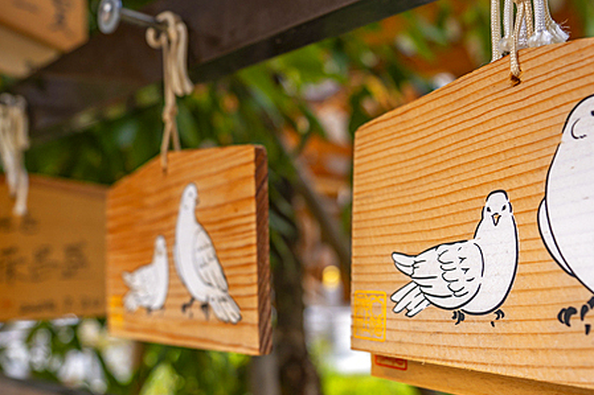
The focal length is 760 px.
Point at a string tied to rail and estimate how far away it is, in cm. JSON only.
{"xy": [171, 75], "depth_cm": 30.8}
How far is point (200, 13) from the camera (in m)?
0.306
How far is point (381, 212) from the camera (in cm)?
23.1
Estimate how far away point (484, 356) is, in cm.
20.2
